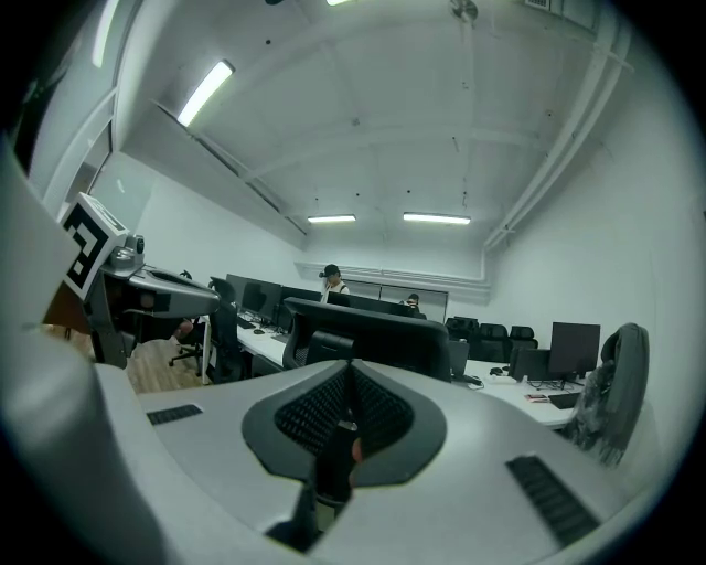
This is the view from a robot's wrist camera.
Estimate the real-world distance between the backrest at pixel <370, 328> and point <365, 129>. Around 2.78 m.
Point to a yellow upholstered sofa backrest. No yellow upholstered sofa backrest in view, so I can't say.
